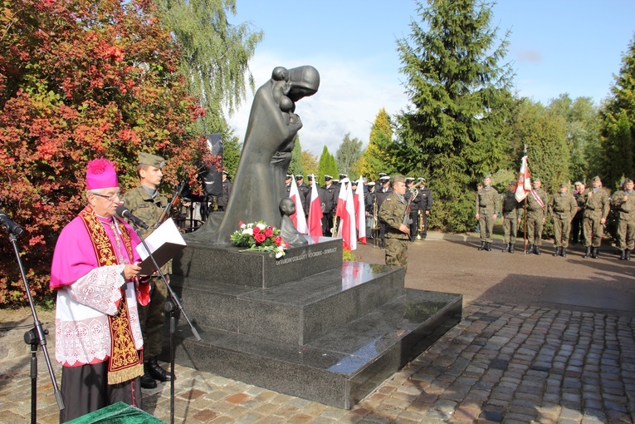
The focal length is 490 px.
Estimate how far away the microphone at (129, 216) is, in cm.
325.4
